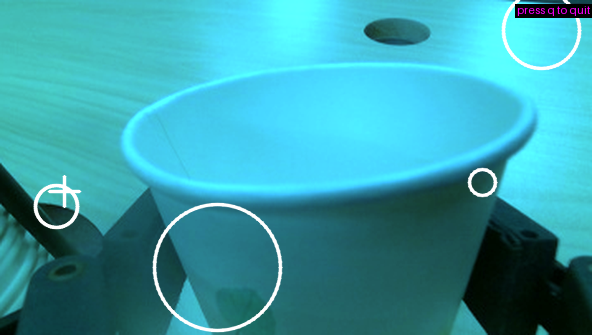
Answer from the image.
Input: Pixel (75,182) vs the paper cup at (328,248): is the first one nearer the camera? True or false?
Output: false
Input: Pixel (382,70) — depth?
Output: The camera is 8.9 cm from pixel (382,70).
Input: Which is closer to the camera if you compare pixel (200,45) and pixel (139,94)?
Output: Pixel (139,94) is closer to the camera.
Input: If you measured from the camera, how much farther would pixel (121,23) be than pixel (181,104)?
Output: Around 23.2 cm deeper.
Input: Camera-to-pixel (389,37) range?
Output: It's 29.9 cm away.
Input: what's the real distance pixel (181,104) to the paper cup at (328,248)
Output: Approximately 5.4 cm.
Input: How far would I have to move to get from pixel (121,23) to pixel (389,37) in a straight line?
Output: Around 23.5 cm, point to point.
